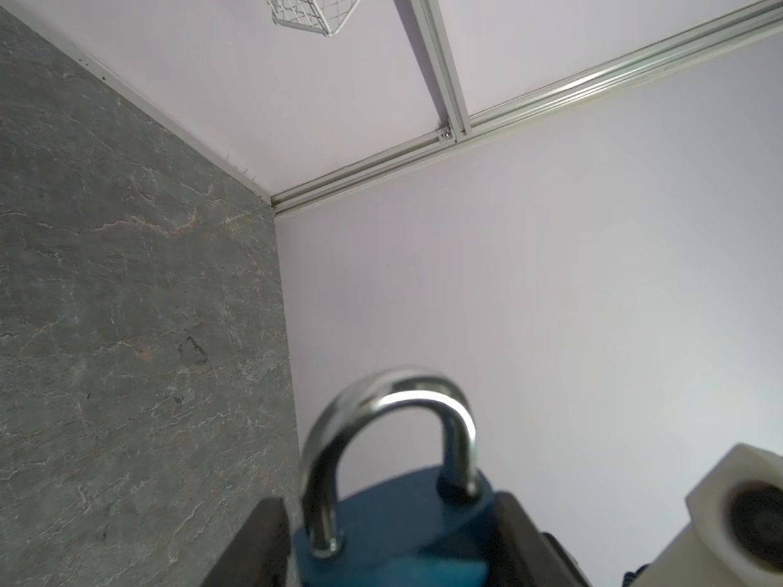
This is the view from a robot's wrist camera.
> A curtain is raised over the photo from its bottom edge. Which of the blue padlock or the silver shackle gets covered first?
the blue padlock
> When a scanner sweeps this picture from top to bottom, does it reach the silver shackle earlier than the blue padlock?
yes
